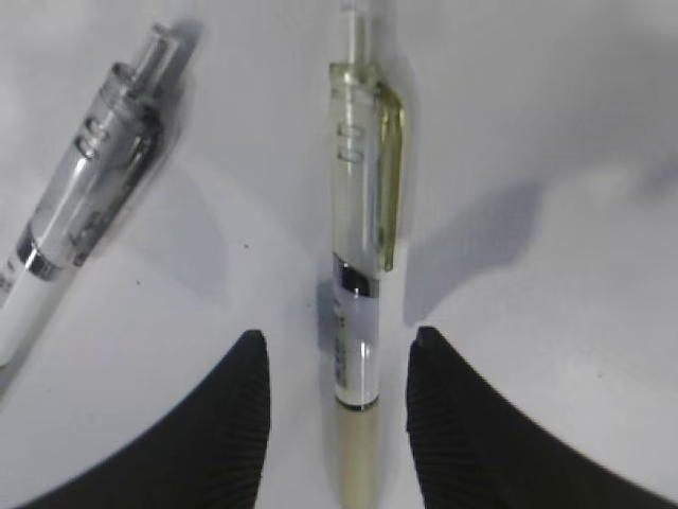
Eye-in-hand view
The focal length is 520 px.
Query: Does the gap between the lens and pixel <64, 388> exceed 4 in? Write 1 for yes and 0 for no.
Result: 1
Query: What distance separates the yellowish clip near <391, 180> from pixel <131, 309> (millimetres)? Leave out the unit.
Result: 75
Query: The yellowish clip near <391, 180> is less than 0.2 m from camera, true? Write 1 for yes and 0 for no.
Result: 1
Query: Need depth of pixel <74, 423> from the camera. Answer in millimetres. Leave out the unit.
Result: 150
